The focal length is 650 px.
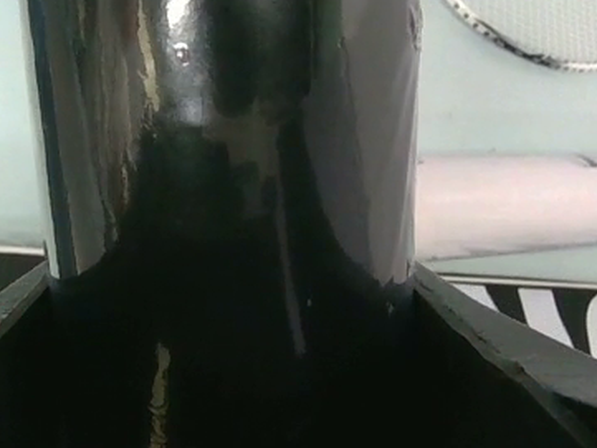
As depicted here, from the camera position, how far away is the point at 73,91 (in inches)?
3.19

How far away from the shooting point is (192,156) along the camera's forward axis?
0.080 metres

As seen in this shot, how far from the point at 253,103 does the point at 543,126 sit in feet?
1.565

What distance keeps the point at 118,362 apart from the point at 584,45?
57.2 cm

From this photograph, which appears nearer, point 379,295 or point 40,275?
point 379,295

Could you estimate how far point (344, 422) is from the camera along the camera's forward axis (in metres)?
0.103

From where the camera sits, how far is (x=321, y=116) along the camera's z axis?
0.083m

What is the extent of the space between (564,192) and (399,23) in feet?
1.167

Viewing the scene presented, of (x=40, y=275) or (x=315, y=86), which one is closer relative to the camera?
(x=315, y=86)

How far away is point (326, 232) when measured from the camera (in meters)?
0.090

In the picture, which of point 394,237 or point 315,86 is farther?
point 394,237

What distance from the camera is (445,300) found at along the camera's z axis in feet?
0.373

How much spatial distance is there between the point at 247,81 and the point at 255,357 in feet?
0.128

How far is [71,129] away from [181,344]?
0.033 metres

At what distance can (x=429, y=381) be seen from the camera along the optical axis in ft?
0.384

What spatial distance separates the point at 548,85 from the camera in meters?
0.529

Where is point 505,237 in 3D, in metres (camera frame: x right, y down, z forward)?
(0.121, 0.007, 0.396)

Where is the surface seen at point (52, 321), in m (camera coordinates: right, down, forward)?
(-0.045, 0.018, 0.115)

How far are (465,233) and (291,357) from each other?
0.299 meters

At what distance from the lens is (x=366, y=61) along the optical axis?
0.086m

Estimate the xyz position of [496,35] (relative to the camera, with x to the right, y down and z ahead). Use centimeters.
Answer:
(15.4, -14.8, 51.3)
